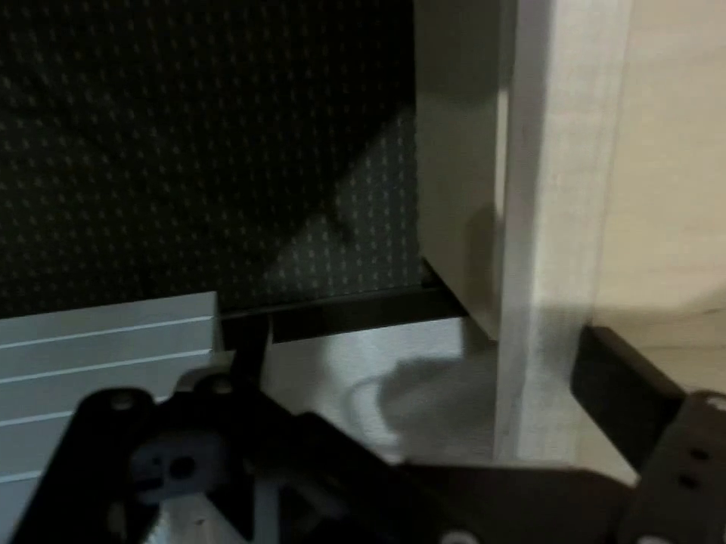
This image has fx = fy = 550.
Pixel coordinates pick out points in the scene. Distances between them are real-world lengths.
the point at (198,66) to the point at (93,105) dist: 15.8 centimetres.
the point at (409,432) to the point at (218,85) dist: 54.3 centimetres.
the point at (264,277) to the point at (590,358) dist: 78.8 centimetres.
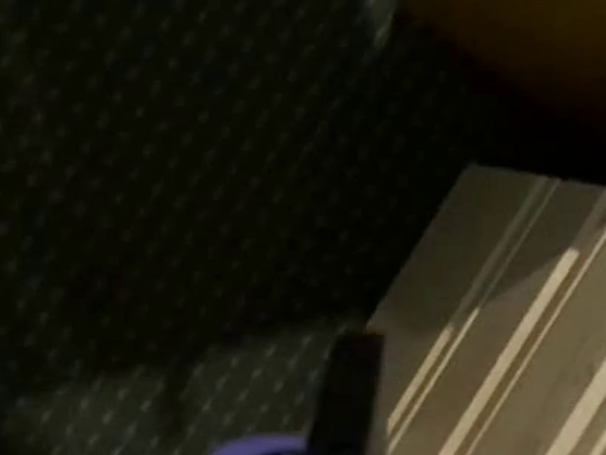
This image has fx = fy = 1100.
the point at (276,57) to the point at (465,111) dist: 19.9 centimetres.
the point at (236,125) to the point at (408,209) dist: 19.3 centimetres.
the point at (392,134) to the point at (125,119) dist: 26.2 centimetres.
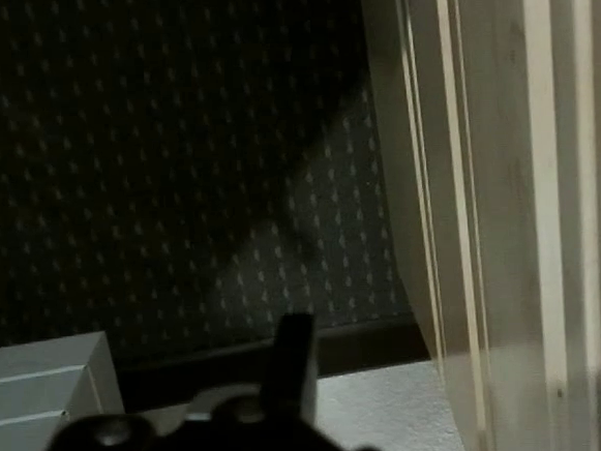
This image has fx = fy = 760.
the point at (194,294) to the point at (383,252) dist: 23.4 centimetres.
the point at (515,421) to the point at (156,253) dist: 65.8 centimetres.
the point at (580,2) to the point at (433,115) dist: 24.2 centimetres.
